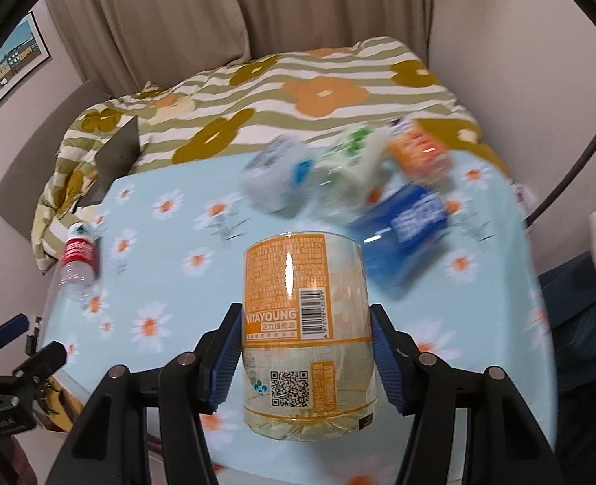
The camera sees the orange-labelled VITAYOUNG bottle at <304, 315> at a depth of 9 centimetres.
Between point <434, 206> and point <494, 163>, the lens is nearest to point <434, 206>.
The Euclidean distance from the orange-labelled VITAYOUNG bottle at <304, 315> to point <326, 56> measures 126 centimetres.
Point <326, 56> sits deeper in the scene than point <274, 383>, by 87 centimetres.
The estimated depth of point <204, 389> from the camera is 6 centimetres.
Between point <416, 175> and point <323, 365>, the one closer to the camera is point <323, 365>.
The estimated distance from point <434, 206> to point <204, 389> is 20 centimetres.
